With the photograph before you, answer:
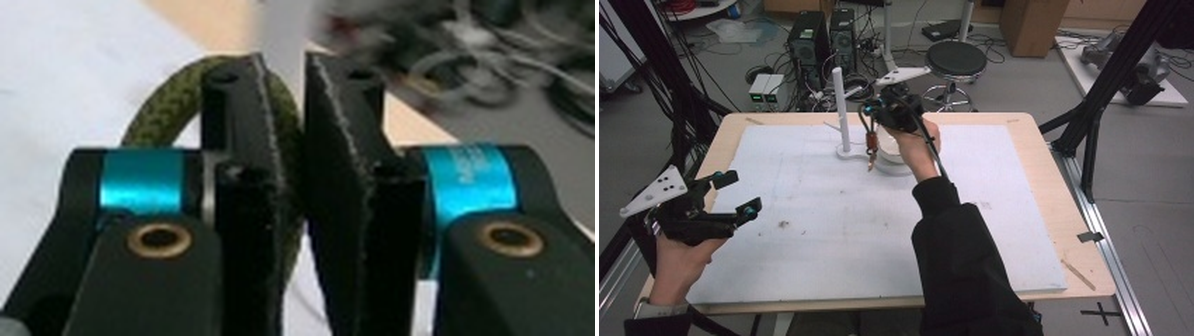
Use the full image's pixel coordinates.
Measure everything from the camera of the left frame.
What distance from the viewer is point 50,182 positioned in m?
0.376

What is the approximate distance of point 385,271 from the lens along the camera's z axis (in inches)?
3.39

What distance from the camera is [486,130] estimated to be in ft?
4.710

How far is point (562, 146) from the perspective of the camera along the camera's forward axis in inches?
56.74

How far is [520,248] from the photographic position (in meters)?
0.071

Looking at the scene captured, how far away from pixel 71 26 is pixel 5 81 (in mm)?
62

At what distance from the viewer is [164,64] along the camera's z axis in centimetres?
44.6

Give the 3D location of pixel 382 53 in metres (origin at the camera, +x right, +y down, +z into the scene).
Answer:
(0.162, -0.226, 1.492)

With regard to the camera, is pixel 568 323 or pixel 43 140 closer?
pixel 568 323

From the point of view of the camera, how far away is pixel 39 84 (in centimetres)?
41.8

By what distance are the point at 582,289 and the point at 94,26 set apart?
0.434 m

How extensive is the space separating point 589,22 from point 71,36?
1.445 meters

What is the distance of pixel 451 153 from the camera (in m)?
0.091

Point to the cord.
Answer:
[178,102]

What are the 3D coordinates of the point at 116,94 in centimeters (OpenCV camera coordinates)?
(-10.5, -4.2, 42.2)
